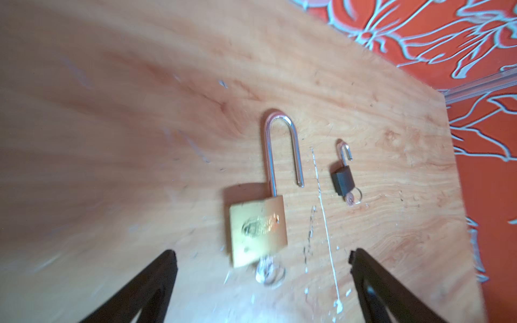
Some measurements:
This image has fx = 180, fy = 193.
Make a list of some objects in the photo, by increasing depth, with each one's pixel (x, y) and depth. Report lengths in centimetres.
- brass padlock: [258, 230]; 15.8 cm
- small black padlock: [343, 181]; 23.0 cm

